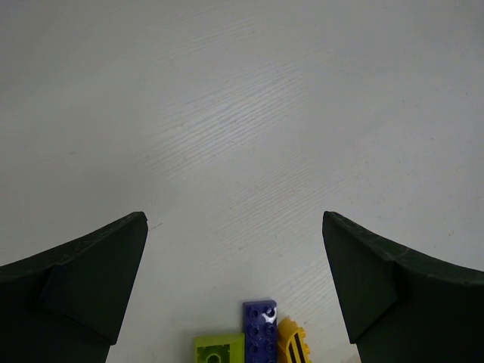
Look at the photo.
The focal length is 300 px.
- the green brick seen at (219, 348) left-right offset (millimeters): left 16
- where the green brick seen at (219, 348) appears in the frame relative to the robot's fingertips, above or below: below
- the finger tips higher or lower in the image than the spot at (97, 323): higher
